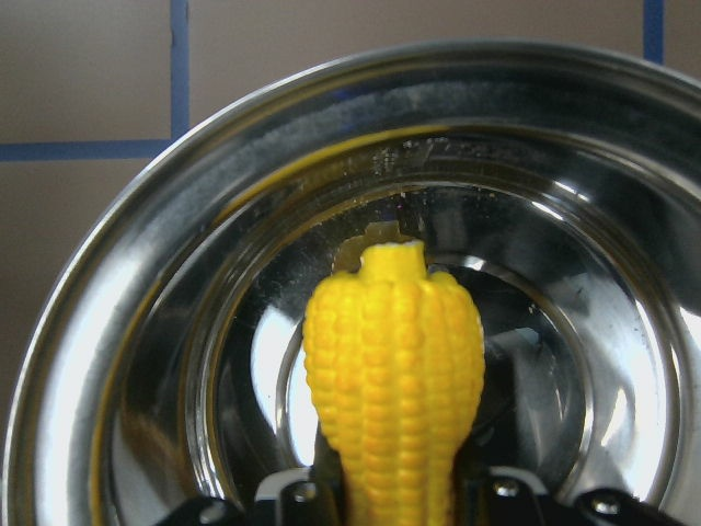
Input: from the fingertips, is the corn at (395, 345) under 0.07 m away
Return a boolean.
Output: True
